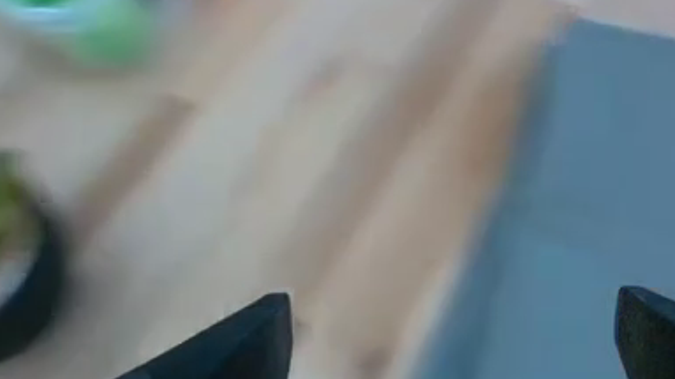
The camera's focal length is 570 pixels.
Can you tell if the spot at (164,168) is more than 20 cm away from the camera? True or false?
True.
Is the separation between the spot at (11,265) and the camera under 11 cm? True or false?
False.
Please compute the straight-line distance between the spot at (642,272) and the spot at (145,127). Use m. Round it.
0.29 m.
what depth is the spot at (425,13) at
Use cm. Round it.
38 cm.
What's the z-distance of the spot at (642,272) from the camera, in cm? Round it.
26 cm.
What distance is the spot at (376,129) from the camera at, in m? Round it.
0.34 m.
